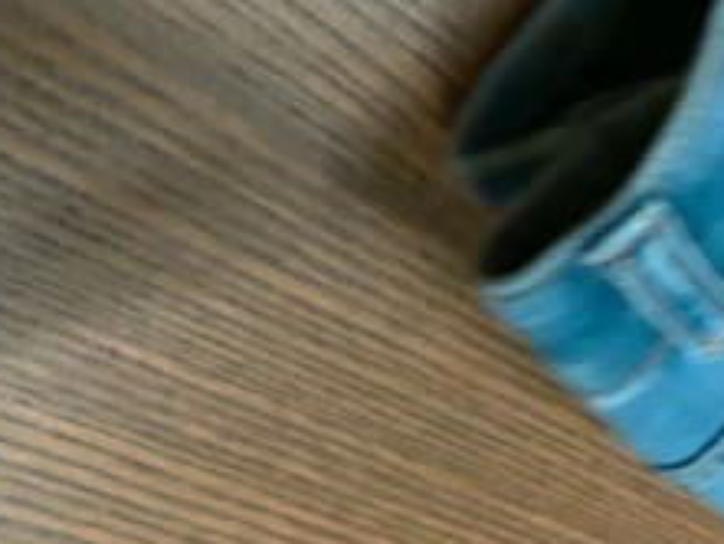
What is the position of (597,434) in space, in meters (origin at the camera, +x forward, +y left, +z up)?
(0.230, -0.051, -0.035)

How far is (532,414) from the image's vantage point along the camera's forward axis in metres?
0.220

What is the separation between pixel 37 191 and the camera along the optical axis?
15.8 centimetres

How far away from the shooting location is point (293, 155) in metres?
0.170

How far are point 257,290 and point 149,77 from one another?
0.138 ft

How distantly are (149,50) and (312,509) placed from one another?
0.097 meters

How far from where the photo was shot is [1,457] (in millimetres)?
177

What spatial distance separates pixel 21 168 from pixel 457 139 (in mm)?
70

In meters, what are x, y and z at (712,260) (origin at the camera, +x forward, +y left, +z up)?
(0.180, -0.060, 0.002)

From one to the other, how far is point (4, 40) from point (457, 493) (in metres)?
0.127

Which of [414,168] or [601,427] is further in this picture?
[601,427]

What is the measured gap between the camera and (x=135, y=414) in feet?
0.600

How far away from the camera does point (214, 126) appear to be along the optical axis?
6.41 inches

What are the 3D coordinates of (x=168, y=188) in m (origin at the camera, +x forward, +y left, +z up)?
(0.165, 0.029, 0.013)

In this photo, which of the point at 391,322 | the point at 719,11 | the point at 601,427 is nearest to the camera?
the point at 719,11

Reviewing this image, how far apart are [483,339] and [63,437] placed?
7.7cm

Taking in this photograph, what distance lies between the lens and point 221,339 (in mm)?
182

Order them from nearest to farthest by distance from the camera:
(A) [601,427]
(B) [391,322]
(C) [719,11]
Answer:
(C) [719,11], (B) [391,322], (A) [601,427]

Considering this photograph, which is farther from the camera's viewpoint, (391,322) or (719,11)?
(391,322)

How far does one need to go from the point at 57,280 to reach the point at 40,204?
1.3 centimetres

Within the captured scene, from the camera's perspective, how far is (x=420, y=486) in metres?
0.217

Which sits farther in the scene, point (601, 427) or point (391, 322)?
point (601, 427)

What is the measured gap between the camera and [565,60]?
0.178 m
